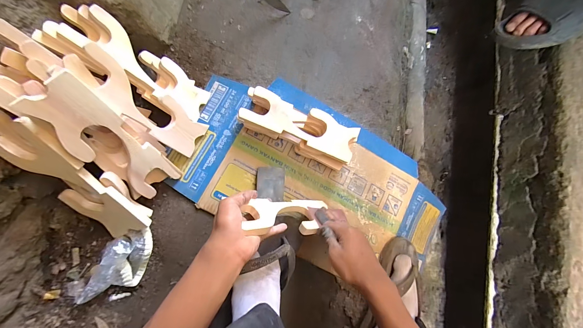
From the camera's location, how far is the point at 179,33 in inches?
20.70

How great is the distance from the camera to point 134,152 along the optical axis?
38.9cm

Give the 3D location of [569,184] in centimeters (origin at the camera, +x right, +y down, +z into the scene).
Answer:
(54.1, 3.9, 48.5)

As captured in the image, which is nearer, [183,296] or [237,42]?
[183,296]

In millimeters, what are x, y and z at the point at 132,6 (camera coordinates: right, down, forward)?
(-260, -258, 408)

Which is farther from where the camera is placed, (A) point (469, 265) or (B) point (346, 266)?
(A) point (469, 265)

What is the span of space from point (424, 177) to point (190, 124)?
660 millimetres

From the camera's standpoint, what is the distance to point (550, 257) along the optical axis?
1.597 feet

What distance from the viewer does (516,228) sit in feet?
1.80

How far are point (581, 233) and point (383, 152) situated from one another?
0.39m

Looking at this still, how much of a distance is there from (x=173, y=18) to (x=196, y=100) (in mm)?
179

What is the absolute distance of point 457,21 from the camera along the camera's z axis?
813mm

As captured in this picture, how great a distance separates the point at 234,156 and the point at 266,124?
0.305 feet

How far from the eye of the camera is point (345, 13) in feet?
1.98

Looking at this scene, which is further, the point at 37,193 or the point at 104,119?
the point at 37,193

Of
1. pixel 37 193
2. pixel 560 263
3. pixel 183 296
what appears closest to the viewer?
pixel 183 296

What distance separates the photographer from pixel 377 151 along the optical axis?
0.56m

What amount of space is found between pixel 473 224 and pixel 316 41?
610 mm

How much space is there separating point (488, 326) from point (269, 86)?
2.376 feet

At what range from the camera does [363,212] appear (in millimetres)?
536

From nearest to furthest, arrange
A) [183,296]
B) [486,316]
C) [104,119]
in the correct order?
1. [183,296]
2. [104,119]
3. [486,316]

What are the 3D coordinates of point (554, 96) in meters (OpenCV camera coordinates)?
(0.552, -0.142, 0.524)

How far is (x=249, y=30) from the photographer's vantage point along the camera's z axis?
558 mm
